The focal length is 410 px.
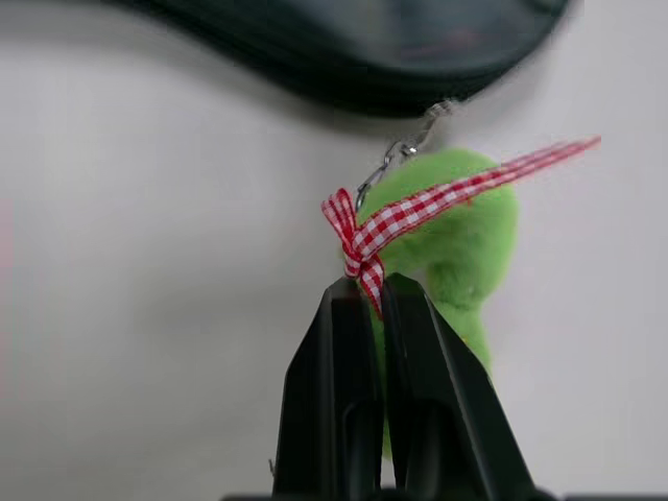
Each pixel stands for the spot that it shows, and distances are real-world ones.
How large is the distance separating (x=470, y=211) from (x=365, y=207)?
25 millimetres

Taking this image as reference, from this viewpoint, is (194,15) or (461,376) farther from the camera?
(194,15)

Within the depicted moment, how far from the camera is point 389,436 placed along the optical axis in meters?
0.073

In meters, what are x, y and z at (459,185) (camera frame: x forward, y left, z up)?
(0.094, -0.030, 0.015)

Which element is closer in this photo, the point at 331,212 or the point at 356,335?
the point at 356,335

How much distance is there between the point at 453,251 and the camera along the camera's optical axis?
0.339 feet

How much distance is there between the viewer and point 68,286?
0.369ft

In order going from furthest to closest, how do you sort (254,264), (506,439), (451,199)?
(254,264) → (451,199) → (506,439)

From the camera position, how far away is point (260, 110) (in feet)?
0.442

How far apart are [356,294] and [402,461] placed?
0.030 m

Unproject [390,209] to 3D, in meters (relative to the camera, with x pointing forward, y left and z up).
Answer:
(0.090, -0.014, 0.009)

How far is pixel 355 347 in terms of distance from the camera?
69 millimetres

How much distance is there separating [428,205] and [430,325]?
0.097ft

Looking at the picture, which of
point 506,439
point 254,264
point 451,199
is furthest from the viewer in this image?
point 254,264

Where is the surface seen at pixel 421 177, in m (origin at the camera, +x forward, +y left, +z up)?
(0.100, -0.023, 0.018)

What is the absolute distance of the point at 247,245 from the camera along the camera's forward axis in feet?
0.421

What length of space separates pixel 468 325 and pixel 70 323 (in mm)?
107

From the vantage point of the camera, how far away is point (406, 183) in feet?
0.329

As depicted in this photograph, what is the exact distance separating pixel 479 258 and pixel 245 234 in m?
0.069

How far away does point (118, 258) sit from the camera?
0.117m

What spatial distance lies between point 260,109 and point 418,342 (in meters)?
0.098

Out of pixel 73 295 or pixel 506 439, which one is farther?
pixel 73 295

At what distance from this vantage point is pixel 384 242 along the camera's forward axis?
90 mm
